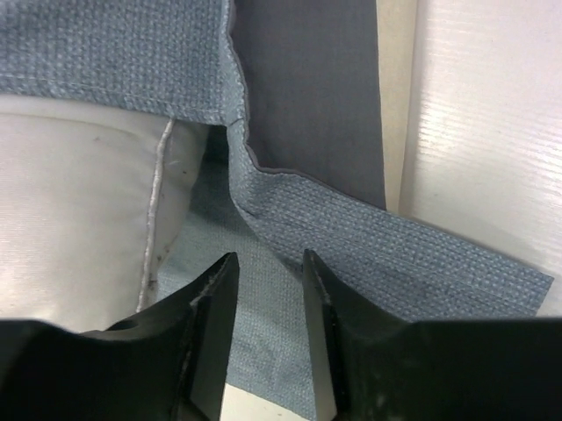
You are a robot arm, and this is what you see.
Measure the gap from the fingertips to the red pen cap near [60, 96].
I don't see a red pen cap.
